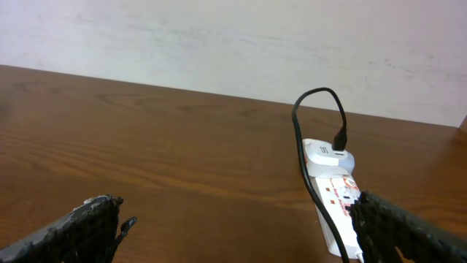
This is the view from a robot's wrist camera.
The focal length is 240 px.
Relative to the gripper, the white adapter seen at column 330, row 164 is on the right.
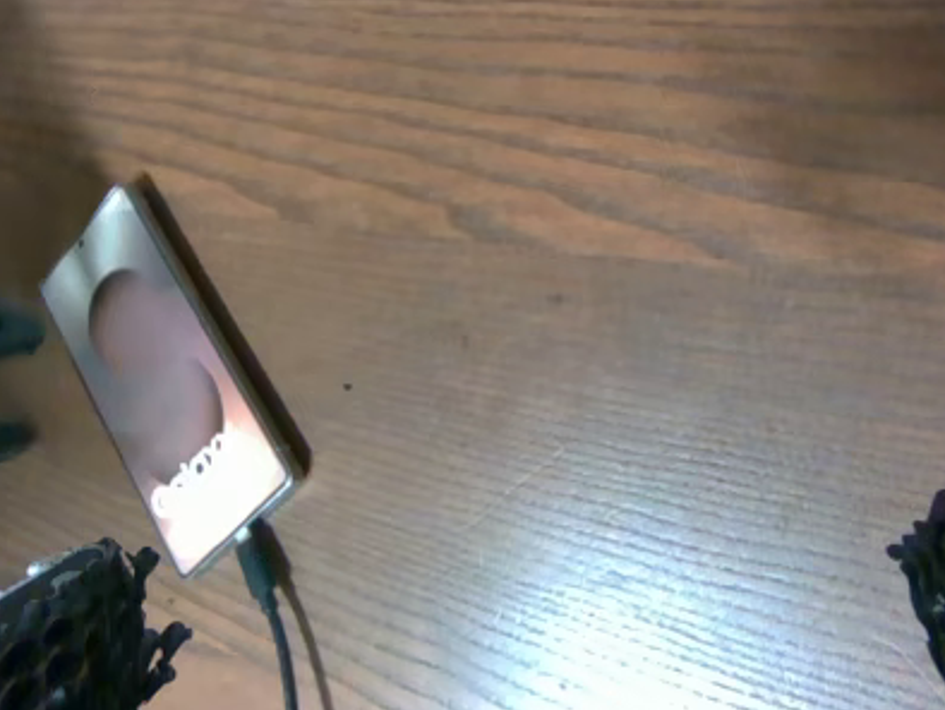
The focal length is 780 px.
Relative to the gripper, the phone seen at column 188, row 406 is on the left.
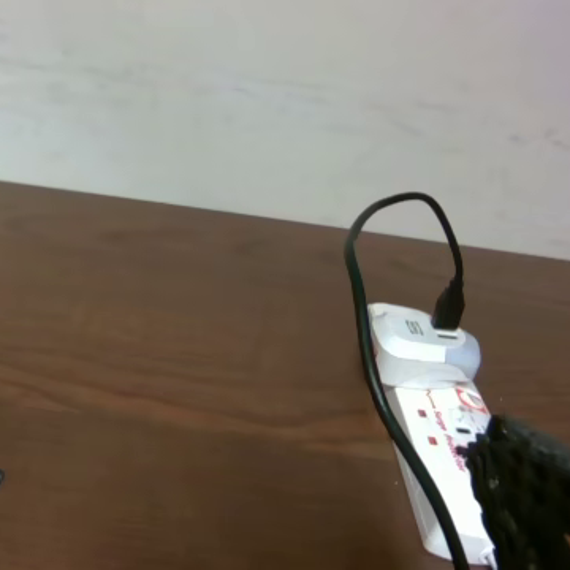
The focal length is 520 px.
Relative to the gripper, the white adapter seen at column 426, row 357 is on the right.
